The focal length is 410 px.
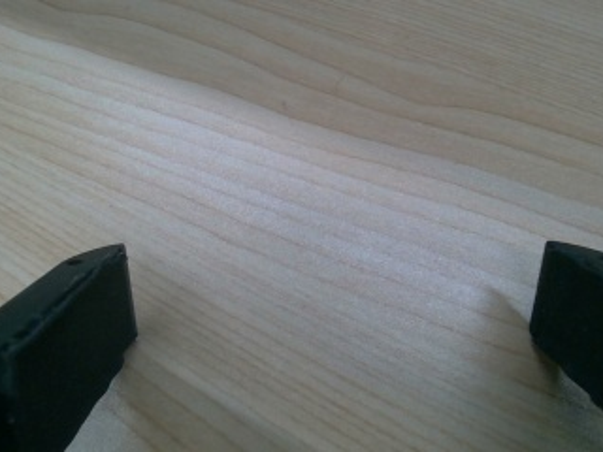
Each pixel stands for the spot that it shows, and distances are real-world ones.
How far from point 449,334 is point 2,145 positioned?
13.5 cm

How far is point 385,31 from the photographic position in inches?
5.68

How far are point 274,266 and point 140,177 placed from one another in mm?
47

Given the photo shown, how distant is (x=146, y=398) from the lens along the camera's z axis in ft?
0.29

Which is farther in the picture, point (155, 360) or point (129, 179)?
point (129, 179)

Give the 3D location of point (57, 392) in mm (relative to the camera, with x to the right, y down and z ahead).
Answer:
(-36, 25, 59)

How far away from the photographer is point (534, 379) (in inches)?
3.63

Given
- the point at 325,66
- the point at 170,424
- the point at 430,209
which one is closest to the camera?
the point at 170,424

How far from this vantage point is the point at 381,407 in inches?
3.51

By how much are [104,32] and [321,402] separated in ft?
0.46

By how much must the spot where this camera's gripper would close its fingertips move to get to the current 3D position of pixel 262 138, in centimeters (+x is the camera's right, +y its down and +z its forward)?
(-1.9, -3.3, 1.0)

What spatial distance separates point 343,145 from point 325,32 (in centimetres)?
5.0

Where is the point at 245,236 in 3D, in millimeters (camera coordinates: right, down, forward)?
(-15, 3, 107)

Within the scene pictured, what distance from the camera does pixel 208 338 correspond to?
0.312ft

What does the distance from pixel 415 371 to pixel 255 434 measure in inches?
1.48

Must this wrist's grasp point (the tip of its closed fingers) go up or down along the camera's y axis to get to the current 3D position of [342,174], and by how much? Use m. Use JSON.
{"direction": "up", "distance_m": 0.021}

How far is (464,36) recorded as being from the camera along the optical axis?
0.14m

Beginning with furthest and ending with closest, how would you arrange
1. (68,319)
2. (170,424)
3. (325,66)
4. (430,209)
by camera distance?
1. (325,66)
2. (430,209)
3. (170,424)
4. (68,319)

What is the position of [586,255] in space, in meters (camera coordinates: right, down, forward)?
(0.051, 0.005, 0.074)

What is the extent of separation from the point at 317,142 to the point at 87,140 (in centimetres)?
6.9

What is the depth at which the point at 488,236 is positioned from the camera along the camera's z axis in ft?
0.35

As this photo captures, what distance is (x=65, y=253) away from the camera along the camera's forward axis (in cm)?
10.4

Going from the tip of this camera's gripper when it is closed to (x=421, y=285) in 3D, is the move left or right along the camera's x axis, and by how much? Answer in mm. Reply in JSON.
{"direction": "right", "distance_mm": 23}

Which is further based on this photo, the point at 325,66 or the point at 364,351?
the point at 325,66

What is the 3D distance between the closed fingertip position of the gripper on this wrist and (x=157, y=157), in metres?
0.06

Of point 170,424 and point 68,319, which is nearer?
point 68,319

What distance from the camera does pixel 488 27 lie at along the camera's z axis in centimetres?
14.6
